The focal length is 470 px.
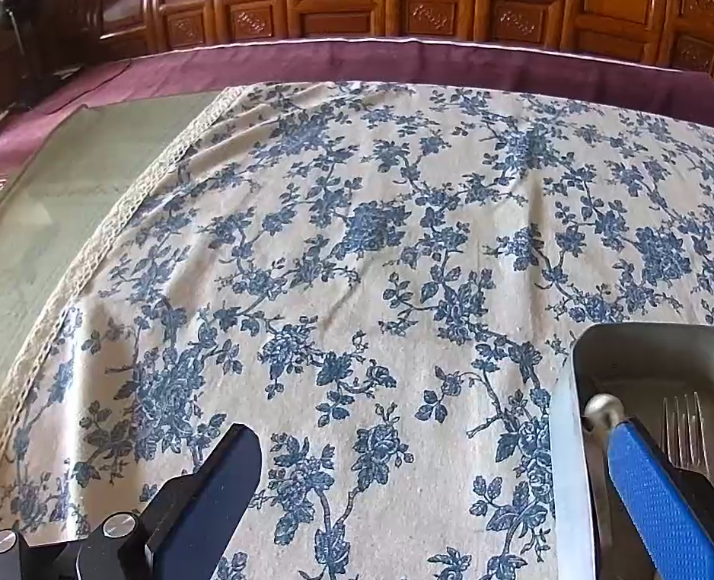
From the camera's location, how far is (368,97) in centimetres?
50.9

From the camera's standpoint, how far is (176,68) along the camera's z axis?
40.59 inches

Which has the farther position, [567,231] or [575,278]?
[567,231]

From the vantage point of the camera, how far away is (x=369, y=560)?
0.193 m

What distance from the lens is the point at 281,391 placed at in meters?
0.263

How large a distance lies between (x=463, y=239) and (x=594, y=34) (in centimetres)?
97.3

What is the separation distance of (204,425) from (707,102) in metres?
1.095

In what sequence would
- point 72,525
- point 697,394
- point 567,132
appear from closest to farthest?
point 72,525 < point 697,394 < point 567,132

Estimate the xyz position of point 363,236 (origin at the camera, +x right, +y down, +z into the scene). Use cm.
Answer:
(0.4, -3.9, 34.3)

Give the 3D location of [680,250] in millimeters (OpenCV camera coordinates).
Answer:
(256, -33, 309)

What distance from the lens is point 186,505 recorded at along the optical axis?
0.270 feet

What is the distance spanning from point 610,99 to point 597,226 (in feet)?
1.869

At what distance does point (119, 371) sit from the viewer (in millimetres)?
279

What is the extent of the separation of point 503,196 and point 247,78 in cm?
73.9

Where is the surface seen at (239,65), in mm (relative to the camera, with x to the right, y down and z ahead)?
(-289, -515, 977)

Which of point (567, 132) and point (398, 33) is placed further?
point (398, 33)

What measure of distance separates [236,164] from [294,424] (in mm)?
284

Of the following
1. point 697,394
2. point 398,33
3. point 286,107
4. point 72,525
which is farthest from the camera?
point 398,33

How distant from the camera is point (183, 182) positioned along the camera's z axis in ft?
1.402

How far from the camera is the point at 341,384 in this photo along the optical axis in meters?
0.263

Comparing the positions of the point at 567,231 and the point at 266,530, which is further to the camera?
the point at 567,231

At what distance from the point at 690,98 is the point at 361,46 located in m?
0.752

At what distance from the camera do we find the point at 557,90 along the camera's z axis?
0.754 meters
